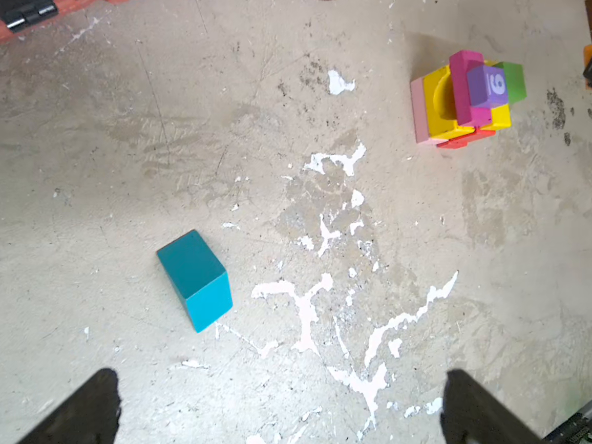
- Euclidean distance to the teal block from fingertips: 5.0 in.
